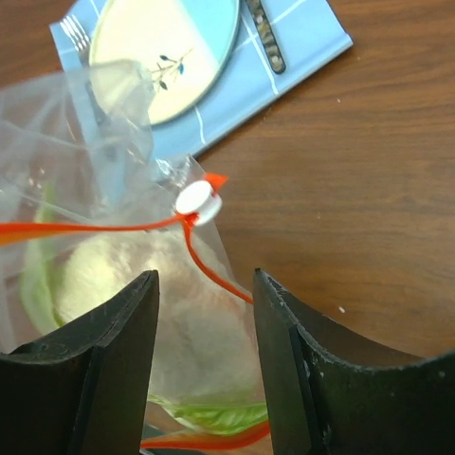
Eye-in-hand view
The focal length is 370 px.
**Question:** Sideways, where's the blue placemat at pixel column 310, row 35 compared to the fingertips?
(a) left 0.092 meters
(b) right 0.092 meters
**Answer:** b

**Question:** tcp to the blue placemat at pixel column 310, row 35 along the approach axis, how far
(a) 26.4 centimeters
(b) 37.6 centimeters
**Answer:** a

